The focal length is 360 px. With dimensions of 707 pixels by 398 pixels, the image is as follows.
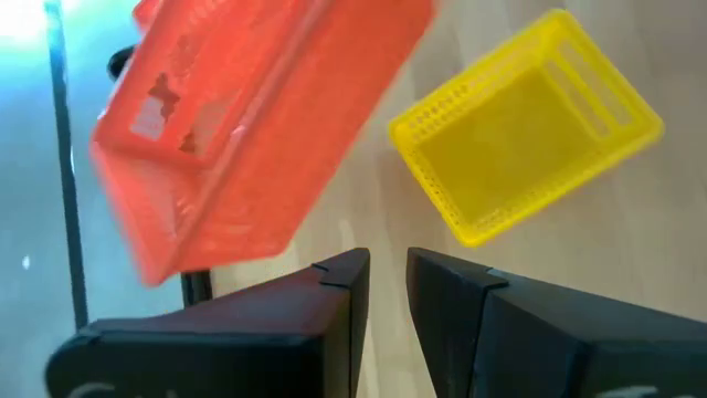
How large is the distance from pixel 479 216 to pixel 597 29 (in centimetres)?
18.8

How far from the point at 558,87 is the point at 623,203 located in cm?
10.9

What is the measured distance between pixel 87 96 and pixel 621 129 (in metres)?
1.868

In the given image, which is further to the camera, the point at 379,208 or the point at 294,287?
the point at 379,208

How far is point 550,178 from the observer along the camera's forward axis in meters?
0.296

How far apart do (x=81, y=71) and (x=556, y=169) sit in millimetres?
1913

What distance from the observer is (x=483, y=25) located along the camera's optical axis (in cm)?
32.7

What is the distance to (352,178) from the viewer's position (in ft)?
1.132

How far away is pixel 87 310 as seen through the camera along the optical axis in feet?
4.498

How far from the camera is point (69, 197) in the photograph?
146.4cm

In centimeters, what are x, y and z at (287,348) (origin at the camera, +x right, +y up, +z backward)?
(-0.7, -1.6, -3.9)

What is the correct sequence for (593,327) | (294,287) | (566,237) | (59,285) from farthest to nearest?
(59,285), (566,237), (294,287), (593,327)

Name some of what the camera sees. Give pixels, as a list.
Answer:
- orange basket (244, 122)

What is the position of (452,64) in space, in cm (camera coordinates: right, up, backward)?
(9.0, 12.7, -33.1)

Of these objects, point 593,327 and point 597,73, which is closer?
point 593,327

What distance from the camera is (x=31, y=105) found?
157.5 centimetres

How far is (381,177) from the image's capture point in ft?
1.109

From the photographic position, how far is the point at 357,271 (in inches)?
3.09
